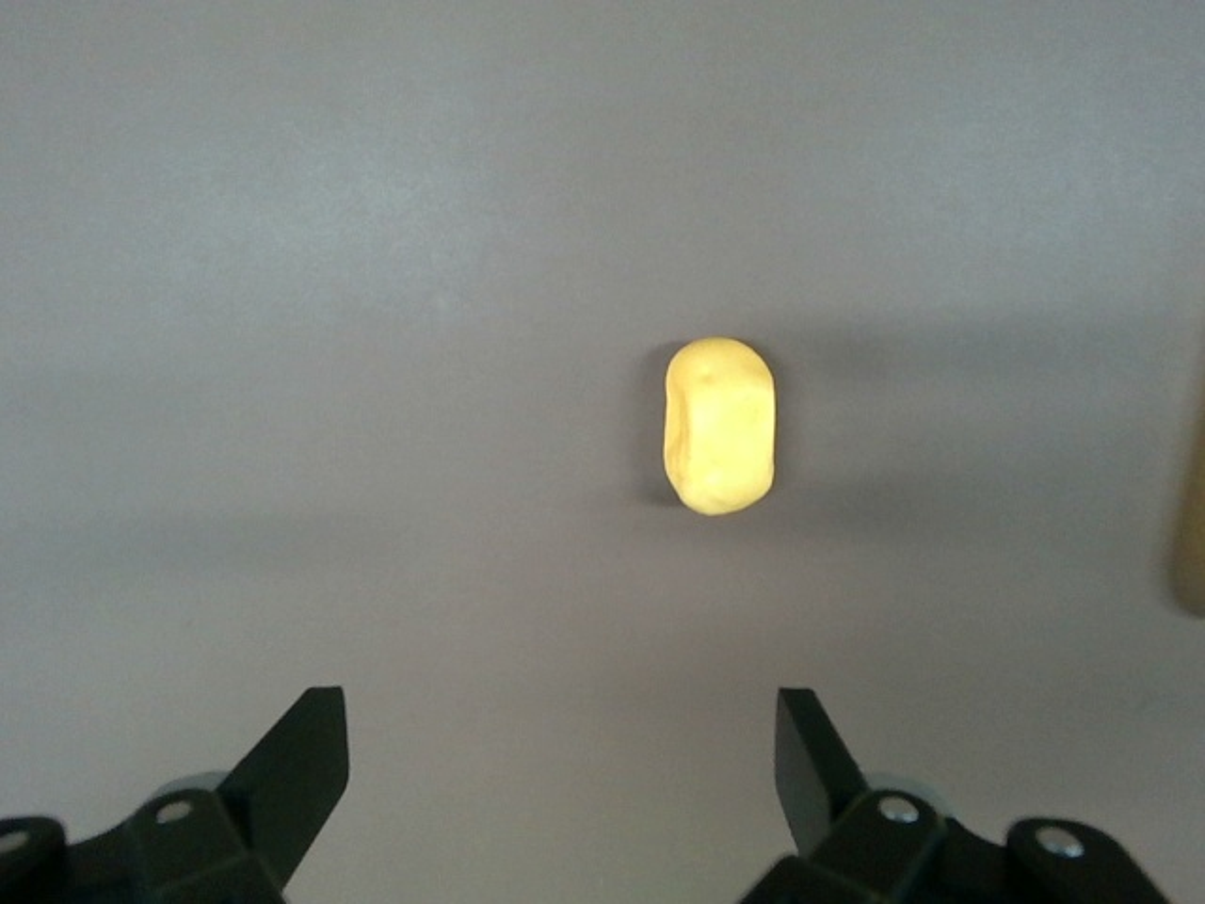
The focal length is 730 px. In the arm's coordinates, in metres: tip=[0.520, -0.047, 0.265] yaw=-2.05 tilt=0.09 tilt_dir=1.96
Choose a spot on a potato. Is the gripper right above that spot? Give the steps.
Potato: at (720, 424)
Where the gripper would land: (616, 495)
Gap right in the picture: about 0.056 m
Gap up in the picture: about 0.046 m
Picture right, in the arm's axes = (cos(yaw), sin(yaw)) = (cos(-2.05), sin(-2.05)) = (-0.461, -0.887)
Picture up, in the arm's axes = (-sin(yaw), cos(yaw)) = (0.887, -0.461)
Move = gap right * picture right + gap up * picture up = 0.056 * (-0.461, -0.887) + 0.046 * (0.887, -0.461) = (0.015, -0.071) m
Goal = tip + move = (0.520, -0.047) + (0.015, -0.071) = (0.535, -0.118) m
Distance to move = sqrt(0.015^2 + (-0.071)^2) = 0.073 m
Lined up (within 0.02 m)? 0.073 >= 0.02, so no
